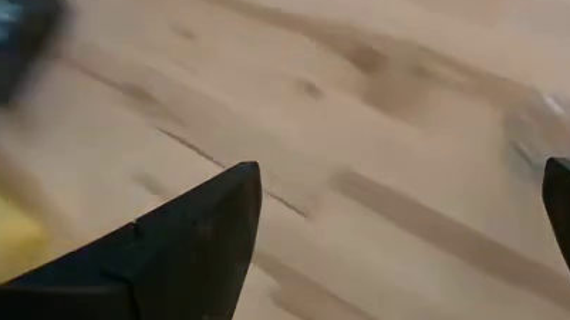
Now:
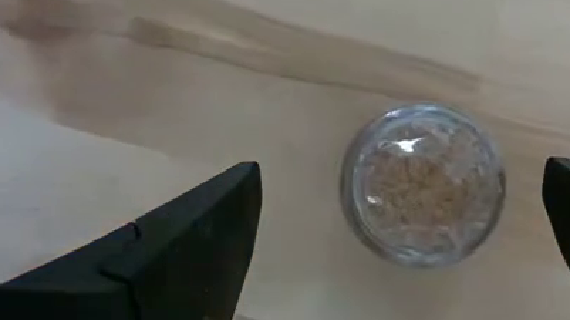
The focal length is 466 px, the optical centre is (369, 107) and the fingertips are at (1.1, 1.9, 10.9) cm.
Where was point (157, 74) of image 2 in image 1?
[425, 93]
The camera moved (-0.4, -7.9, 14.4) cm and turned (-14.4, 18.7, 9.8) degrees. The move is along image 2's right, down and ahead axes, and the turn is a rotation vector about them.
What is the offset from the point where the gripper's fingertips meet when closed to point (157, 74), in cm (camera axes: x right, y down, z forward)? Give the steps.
Same point in image 1: (425, 93)
Lens distortion: small
Without the rotation = (425, 93) rotated by (14.4, -18.7, -9.8) degrees = (256, -26)
Shift in y = -26 - 74 = -100 px
Pixels from centre = -26 - 107 = -133 px
Depth = (focal length * move down - pixels from centre * move ahead) / shift = (466 * (-7.9) - (-133) * 14.4) / (-100) = (-3681.4 - (-1915.2)) / (-100) = -1766.2 / (-100) = 17.7 cm
Right of the camera = (x - centre x) * depth / focal length = (157 - 369) * 17.7 / 466 = -8.1 cm
Down from the camera = (y - centre y) * depth / focal length = (74 - 107) * 17.7 / 466 = -1.3 cm
From the fingertips = (right, down, depth) - fingertips = (-8.1, -1.3, 17.7) - (1.1, 1.9, 10.9) = (-9.2, -3.2, 6.8) cm
Between the fingers? no
